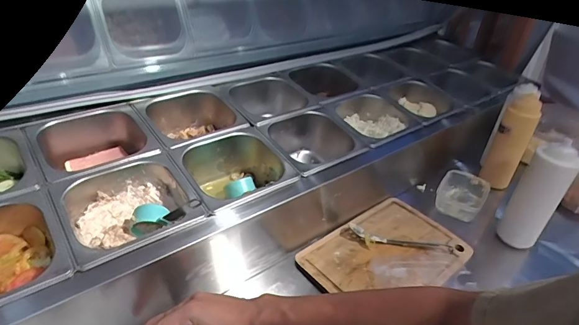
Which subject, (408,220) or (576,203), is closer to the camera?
(408,220)

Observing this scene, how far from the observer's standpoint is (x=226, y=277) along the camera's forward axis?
25.08 inches

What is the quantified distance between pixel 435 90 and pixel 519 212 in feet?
1.332

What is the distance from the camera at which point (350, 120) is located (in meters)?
0.895

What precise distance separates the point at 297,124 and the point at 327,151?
0.302ft

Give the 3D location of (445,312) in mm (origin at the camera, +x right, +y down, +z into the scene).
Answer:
(153, 147, 365)

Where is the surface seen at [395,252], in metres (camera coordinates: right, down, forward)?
(0.195, 0.166, 0.686)

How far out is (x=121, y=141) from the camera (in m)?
0.717

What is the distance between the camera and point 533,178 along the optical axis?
0.671m

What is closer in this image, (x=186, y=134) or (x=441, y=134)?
(x=186, y=134)

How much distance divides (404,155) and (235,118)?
437mm

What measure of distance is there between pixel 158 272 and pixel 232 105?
0.355m

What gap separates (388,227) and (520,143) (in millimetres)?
394

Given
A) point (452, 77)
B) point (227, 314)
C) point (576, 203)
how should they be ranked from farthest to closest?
1. point (452, 77)
2. point (576, 203)
3. point (227, 314)

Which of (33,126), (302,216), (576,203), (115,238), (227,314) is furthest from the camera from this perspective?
(576,203)

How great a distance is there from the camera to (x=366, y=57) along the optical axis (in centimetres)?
113.7

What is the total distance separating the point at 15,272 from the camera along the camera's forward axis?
482mm

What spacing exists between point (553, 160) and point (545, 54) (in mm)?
719

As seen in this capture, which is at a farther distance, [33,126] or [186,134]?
[186,134]

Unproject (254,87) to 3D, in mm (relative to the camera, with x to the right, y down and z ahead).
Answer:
(-85, -183, 906)

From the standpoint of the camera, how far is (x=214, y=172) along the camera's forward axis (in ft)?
2.332

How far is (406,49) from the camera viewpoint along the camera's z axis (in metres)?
1.192

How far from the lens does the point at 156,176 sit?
2.018 ft
